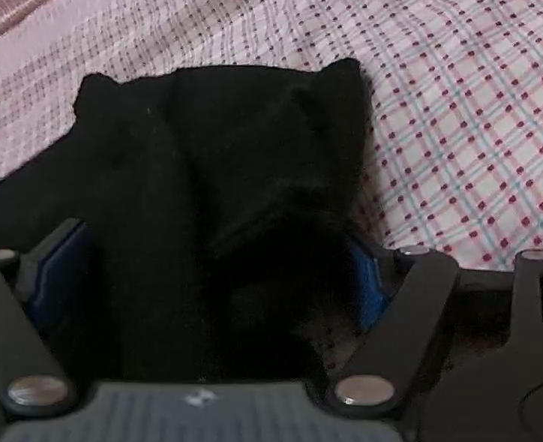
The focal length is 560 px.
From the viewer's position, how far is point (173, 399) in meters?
0.061

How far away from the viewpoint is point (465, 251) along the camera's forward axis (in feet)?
0.376

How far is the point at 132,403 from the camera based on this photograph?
0.059 meters

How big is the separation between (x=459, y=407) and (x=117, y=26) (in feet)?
1.202

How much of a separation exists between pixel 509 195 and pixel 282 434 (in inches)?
3.19

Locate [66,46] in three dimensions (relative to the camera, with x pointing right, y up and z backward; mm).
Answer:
(-161, 134, -400)

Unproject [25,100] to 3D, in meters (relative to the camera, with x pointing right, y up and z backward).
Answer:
(-0.182, 0.085, -0.378)

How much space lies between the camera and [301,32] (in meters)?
0.214

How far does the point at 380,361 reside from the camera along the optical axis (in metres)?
0.070

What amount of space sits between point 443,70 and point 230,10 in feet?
0.525

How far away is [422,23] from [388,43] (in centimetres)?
1.4

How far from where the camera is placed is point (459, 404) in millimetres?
60

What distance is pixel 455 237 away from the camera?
0.118m

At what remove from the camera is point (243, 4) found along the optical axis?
27.4 cm

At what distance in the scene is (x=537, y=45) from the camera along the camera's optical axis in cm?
13.4

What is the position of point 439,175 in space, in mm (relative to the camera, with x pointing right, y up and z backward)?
(41, 10, -131)

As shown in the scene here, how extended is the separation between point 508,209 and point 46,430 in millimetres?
97

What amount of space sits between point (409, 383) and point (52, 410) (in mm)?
42
